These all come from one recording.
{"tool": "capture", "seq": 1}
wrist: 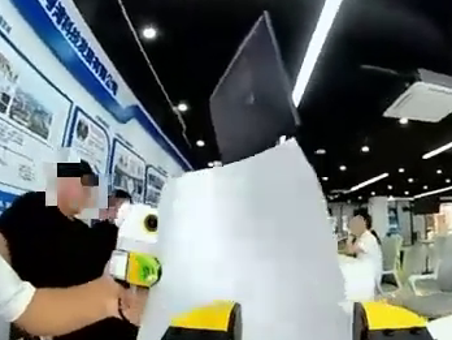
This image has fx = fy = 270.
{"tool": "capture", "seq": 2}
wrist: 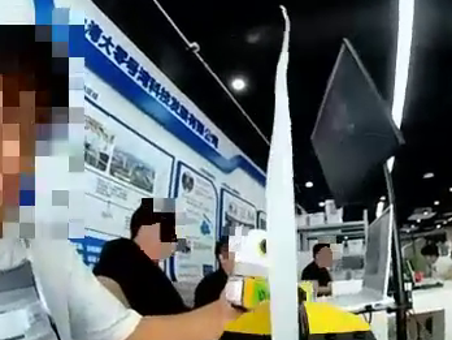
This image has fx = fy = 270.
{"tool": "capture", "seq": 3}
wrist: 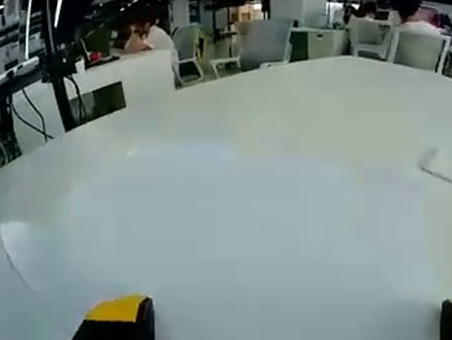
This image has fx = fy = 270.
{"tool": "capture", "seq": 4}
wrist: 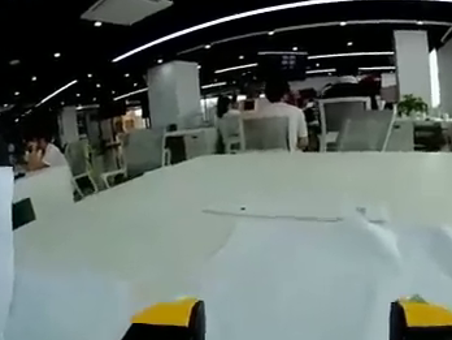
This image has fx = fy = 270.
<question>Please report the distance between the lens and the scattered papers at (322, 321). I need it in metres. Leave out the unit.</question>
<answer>0.18</answer>
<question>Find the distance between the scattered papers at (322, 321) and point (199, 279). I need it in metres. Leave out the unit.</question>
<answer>0.14</answer>
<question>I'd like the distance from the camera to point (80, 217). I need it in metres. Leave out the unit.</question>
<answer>0.56</answer>
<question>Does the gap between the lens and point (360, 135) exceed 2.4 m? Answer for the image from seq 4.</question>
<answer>no</answer>
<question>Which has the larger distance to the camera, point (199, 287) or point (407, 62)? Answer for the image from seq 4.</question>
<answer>point (407, 62)</answer>
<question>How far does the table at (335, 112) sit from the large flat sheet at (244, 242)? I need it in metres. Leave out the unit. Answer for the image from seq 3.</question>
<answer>0.25</answer>
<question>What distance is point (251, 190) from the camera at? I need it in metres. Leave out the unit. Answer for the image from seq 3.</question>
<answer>0.20</answer>
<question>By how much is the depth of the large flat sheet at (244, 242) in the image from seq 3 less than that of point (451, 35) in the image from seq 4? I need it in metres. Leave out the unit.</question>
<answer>3.74</answer>
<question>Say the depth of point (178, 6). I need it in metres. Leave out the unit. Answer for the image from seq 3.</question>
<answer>5.39</answer>
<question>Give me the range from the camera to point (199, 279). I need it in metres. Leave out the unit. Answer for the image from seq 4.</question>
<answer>0.28</answer>
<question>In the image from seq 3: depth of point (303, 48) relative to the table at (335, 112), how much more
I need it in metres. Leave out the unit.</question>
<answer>2.98</answer>
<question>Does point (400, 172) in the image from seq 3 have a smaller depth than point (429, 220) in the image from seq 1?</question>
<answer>yes</answer>
